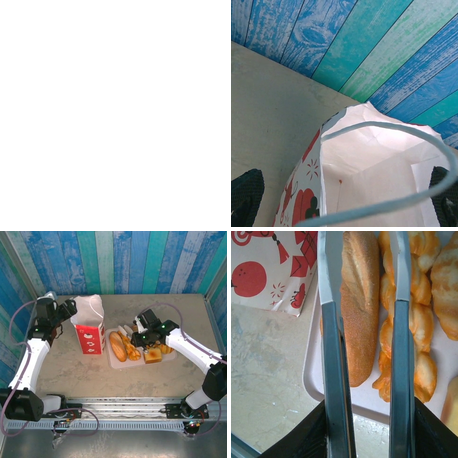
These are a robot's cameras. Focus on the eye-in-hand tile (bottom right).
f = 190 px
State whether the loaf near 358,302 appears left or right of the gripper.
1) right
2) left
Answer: 2)
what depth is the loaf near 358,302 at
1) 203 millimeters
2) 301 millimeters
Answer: 1)
